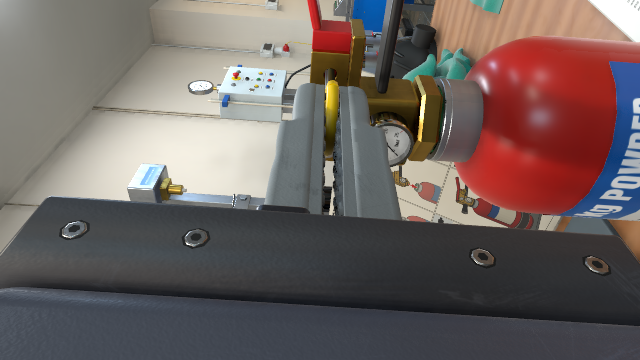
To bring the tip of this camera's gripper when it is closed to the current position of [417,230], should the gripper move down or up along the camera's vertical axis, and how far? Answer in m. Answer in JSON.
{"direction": "down", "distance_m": 0.037}

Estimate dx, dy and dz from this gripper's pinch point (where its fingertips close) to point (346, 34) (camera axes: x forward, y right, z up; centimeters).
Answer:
(1.8, 0.8, 3.5)

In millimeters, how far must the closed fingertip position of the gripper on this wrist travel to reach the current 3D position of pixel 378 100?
41

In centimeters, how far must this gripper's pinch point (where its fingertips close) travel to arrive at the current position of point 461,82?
8.0

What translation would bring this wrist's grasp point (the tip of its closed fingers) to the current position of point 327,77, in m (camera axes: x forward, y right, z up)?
(0.017, -0.001, 0.016)

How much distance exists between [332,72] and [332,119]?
1.97 inches

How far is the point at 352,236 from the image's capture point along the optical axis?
0.075 m

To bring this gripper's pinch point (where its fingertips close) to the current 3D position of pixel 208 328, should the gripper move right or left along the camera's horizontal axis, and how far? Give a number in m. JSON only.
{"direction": "left", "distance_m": 0.019}

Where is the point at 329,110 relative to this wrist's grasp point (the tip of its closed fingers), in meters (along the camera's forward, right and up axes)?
(-0.021, -0.001, -0.004)

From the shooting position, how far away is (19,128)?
2.702 m

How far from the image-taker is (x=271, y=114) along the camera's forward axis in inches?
100.09

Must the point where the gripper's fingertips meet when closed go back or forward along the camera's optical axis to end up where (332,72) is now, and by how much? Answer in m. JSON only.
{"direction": "forward", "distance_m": 0.021}

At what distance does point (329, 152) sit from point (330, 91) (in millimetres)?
22

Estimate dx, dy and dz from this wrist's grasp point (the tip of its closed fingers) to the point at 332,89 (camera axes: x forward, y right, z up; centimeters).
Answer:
(-1.8, 0.1, 0.3)

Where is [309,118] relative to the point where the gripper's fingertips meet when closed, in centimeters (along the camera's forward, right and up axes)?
(-2.9, -0.7, -0.8)

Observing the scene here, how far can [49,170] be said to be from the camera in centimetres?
291.2

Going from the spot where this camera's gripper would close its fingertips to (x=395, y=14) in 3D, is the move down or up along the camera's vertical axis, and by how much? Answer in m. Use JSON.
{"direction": "up", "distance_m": 0.041}

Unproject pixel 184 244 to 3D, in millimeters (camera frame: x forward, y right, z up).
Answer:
(71, -23, -11)

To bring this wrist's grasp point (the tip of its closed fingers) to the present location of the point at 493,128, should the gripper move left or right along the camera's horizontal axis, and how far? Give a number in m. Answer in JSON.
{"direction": "right", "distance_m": 0.075}

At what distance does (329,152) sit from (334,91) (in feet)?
0.071
